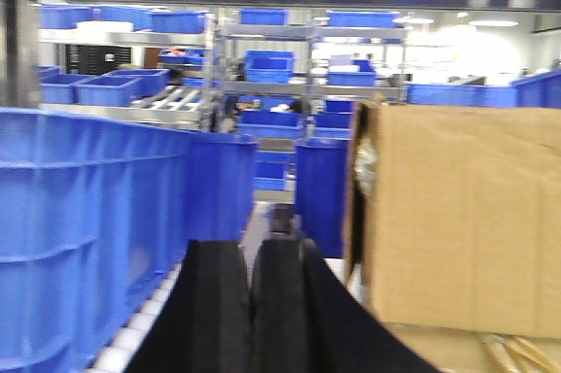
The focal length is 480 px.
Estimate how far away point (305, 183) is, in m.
0.680
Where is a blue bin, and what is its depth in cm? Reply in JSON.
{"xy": [47, 238], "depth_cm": 28.2}
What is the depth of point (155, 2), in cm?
102.7
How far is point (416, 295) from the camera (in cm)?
35.5
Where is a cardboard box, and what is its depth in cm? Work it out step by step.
Location: (459, 229)
Edges: (462, 329), (467, 108)
Size in the image = sqrt((467 - 462)^2 + (329 - 108)^2) = 221 px
Real size ≈ 16.0 cm
Depth = focal length * real size / size in the image = 480 * 16.0 / 221 = 34.8 cm
